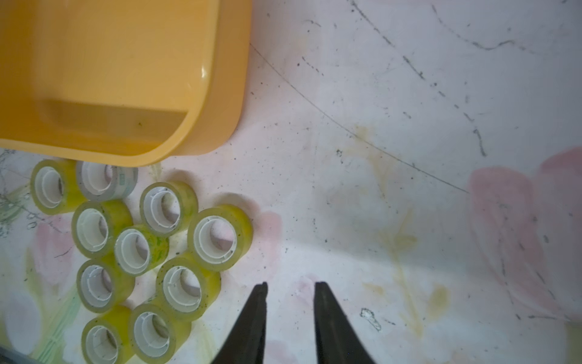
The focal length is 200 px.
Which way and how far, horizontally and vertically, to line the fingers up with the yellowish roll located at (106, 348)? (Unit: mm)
left by 172, then down by 130

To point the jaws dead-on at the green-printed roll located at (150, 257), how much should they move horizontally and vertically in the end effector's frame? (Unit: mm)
left by 115, then down by 41

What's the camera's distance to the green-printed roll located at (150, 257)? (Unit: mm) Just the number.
169

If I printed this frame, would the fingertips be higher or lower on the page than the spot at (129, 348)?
higher

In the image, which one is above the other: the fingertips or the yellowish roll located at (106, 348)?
the fingertips

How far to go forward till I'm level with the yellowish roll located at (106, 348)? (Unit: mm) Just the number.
41

